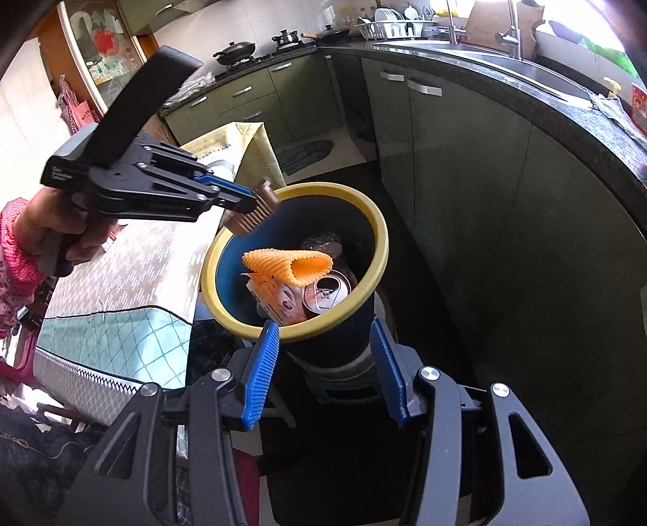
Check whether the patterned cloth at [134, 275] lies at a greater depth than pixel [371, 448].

No.

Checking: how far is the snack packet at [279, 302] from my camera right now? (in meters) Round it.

0.29 meters.

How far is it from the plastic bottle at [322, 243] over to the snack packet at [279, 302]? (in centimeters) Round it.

11 centimeters.

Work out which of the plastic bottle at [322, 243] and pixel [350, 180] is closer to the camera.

The plastic bottle at [322, 243].

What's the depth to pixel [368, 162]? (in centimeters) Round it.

140 centimeters.

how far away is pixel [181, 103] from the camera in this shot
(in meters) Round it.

1.32 meters.

